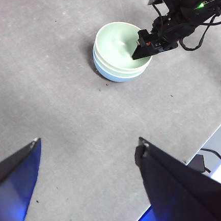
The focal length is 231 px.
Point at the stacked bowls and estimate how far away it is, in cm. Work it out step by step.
Location: (118, 53)
Edge pixels: (108, 23), (130, 78)
Span in pixels = √((130 - 108)² + (78 - 23)²) = 59 px
Actual span ≈ 14.5 cm
Depth = focal length × actual span / span in pixels = 231 × 14.5 / 59 = 56.8 cm
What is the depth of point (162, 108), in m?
0.57
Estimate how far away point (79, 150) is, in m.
0.50
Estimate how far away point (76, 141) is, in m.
0.50
